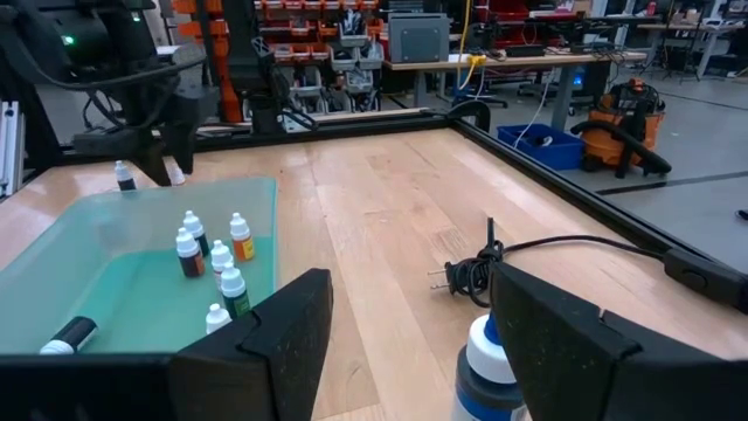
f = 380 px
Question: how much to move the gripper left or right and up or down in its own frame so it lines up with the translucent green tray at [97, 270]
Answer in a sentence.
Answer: Go 11.3 inches to the left and 5.1 inches down.

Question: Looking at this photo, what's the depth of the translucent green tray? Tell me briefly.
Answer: Roughly 14.6 inches.

